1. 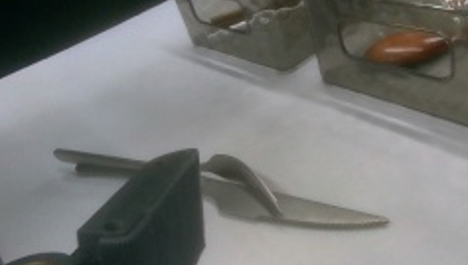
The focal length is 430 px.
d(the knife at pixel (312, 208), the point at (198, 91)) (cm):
18.6
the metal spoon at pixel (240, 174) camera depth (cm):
26.3
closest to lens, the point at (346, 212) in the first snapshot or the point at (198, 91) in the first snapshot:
point at (346, 212) in the first snapshot
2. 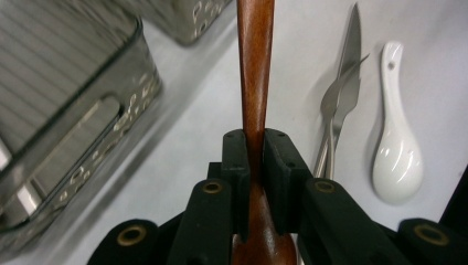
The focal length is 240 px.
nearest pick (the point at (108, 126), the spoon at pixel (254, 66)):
spoon at pixel (254, 66)
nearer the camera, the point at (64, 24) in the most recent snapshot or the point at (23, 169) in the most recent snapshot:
point at (23, 169) in the most recent snapshot
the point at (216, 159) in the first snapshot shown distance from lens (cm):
27.7
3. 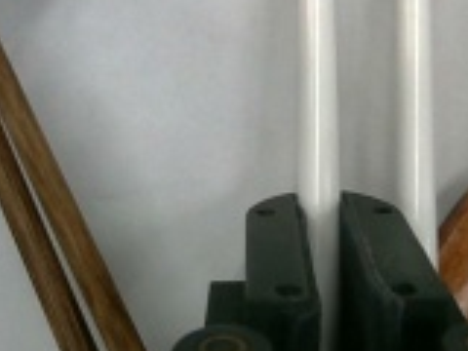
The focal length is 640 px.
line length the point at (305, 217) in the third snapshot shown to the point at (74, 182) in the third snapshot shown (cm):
4.2
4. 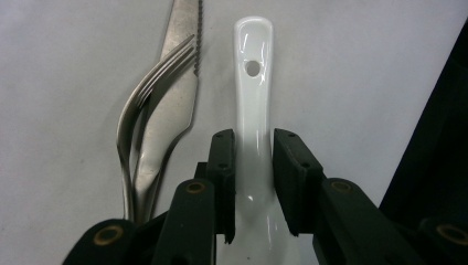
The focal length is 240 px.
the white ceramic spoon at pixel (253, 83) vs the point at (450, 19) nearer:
white ceramic spoon at pixel (253, 83)
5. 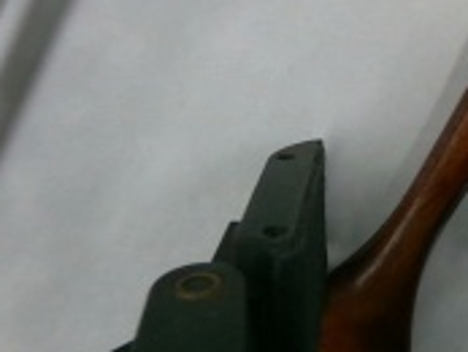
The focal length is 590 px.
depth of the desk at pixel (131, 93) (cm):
11.9
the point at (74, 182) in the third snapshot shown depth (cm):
11.3
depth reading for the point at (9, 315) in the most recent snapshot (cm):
12.9
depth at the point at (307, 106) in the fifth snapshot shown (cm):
11.2
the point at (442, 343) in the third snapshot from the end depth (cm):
6.4
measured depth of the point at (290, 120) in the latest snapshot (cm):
11.3
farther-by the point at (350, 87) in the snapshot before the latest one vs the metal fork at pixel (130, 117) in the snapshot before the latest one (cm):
2.7
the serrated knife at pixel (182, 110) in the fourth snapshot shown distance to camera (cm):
11.8
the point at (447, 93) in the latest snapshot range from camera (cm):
10.5
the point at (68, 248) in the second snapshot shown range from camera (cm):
15.7
